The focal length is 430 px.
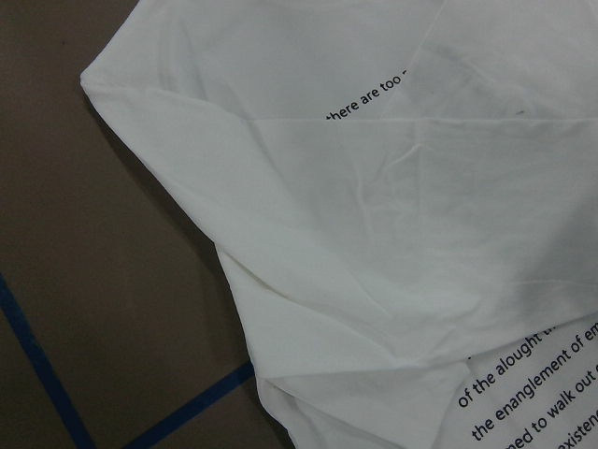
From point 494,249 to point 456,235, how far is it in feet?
0.10

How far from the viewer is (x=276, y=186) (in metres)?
0.32

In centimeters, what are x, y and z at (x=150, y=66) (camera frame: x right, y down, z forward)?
(-11.5, -12.4, 33.6)

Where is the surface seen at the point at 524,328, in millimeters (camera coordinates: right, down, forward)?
(162, 73, 313)

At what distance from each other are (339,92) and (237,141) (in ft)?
0.30

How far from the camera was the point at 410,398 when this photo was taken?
0.29 metres

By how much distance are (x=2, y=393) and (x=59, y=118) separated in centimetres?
19.1

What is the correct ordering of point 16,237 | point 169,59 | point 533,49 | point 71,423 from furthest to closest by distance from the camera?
point 533,49, point 169,59, point 16,237, point 71,423

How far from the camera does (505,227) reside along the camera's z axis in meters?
0.33

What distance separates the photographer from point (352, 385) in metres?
0.28

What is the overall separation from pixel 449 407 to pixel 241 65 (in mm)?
294

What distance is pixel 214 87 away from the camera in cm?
33.8

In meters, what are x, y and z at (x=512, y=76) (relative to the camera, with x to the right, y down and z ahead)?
(0.180, -0.127, 0.366)

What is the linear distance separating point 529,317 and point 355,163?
0.17 m

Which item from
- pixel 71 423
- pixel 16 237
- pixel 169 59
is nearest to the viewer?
pixel 71 423

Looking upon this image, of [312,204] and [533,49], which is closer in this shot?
[312,204]

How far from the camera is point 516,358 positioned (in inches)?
12.06

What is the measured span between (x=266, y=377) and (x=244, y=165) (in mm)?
149

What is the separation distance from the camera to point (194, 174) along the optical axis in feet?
1.02

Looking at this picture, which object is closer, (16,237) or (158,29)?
(16,237)

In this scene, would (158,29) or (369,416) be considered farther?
(158,29)

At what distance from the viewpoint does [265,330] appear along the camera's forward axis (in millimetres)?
285

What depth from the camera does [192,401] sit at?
0.28 metres
